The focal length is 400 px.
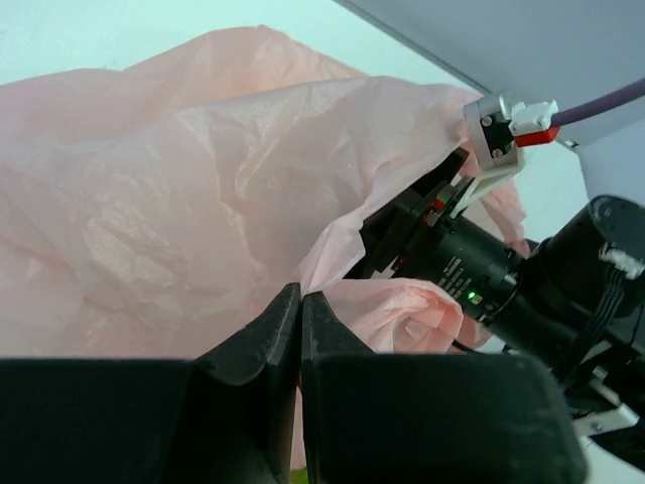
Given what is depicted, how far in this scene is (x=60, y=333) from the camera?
263mm

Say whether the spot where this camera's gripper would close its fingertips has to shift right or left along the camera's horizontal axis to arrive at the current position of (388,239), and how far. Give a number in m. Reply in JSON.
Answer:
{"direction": "right", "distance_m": 0.050}

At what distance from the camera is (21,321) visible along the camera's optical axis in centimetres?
25.2

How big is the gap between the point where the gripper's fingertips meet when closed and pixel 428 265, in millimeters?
129

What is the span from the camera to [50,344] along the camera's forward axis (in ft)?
0.844

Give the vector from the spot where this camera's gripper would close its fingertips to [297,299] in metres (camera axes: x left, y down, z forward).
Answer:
(0.001, 0.000, -0.022)

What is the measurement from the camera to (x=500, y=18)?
56.4cm

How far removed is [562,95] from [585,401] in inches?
25.58

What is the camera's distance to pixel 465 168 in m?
0.250

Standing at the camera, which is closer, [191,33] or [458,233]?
[458,233]

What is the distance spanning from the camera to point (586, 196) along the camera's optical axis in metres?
0.773

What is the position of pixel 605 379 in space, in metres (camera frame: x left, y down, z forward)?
(-0.171, 0.078, 0.231)

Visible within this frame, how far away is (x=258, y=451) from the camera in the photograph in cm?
6.2

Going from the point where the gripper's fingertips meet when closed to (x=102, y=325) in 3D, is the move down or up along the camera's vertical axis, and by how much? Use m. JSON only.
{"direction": "down", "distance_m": 0.037}

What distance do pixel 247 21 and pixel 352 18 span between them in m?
0.177

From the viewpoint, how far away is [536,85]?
0.679 meters

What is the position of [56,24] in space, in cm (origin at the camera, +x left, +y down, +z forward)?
(21.7, -18.6, 32.4)

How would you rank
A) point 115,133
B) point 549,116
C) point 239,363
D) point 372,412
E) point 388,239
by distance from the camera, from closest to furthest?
1. point 372,412
2. point 239,363
3. point 549,116
4. point 388,239
5. point 115,133

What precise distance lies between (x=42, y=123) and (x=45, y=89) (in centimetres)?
2.8

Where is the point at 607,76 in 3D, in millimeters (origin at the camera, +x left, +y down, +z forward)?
(-485, -289, 652)

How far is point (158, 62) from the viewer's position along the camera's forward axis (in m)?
0.350

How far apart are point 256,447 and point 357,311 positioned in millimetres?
88

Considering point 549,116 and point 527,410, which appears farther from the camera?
point 549,116

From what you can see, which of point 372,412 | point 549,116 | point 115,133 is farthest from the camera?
point 115,133

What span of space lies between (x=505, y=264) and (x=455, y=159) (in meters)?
0.074

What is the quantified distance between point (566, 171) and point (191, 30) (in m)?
0.721

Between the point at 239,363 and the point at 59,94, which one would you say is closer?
the point at 239,363
